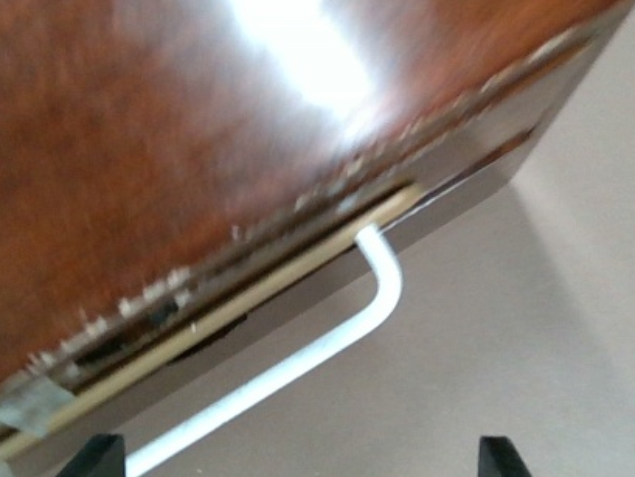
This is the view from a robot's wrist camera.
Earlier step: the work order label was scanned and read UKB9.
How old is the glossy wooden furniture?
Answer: Can't tell from the photo
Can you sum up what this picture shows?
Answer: A close, tilted view of glossy reddish-brown wooden furniture with a chipped edge, a bent white bar beside it, and dark gripper tips at the bottom.
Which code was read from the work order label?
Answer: UKB9
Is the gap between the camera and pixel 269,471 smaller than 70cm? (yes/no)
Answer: Yes
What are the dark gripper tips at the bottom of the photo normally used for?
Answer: Grasping and holding things
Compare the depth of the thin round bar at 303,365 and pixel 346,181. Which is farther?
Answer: The thin round bar at 303,365
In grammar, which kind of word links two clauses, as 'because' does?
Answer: A conjunction links two clauses.
